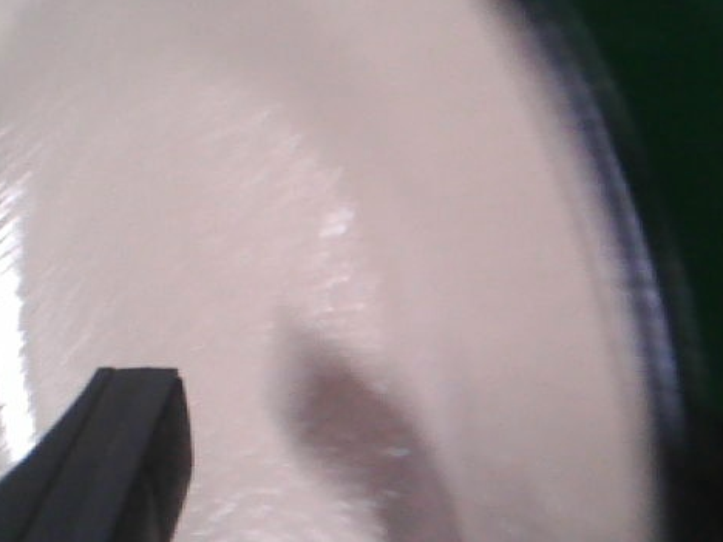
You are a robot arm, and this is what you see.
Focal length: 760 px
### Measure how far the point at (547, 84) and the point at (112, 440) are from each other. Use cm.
6 cm.

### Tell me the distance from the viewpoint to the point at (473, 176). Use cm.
9 cm.

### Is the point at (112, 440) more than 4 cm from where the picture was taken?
Yes.

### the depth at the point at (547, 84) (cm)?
8 cm.

